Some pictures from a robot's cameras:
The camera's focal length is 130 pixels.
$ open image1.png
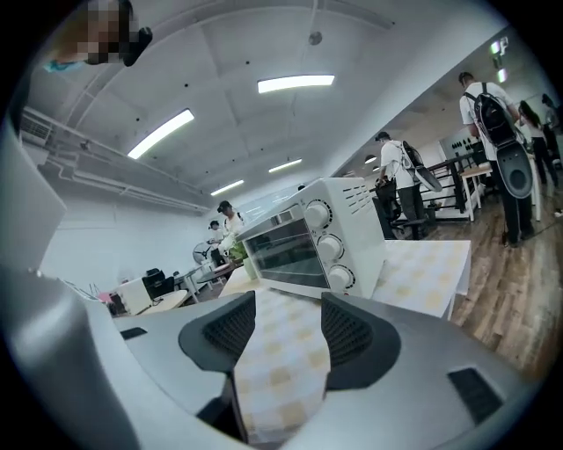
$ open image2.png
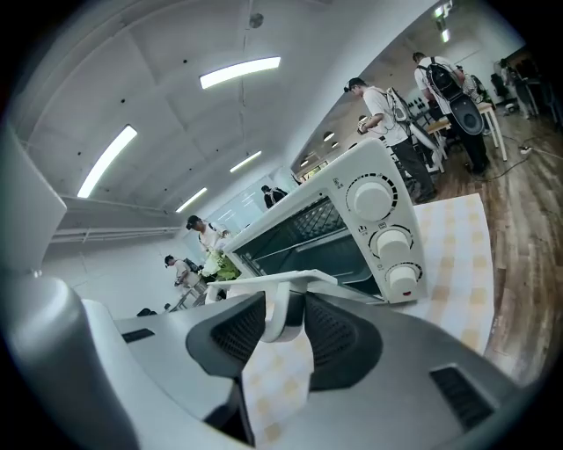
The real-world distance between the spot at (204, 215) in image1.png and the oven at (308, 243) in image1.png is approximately 264.0 inches.
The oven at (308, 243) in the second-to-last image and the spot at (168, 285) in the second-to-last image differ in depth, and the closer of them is the oven at (308, 243) in the second-to-last image.
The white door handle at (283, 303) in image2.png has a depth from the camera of 3.7 inches.
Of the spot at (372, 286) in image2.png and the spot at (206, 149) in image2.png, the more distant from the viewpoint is the spot at (206, 149) in image2.png.
